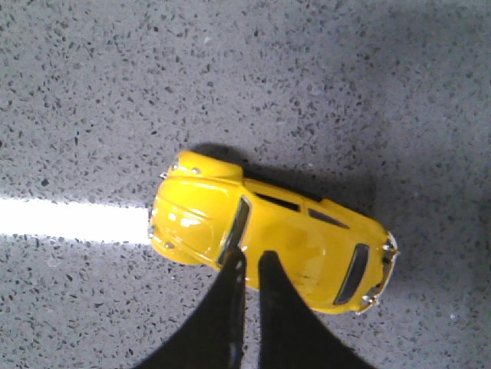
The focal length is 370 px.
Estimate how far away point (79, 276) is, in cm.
18.3
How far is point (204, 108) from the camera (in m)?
0.18
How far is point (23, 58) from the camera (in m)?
0.17
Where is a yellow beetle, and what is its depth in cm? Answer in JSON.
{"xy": [336, 254], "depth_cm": 14.5}
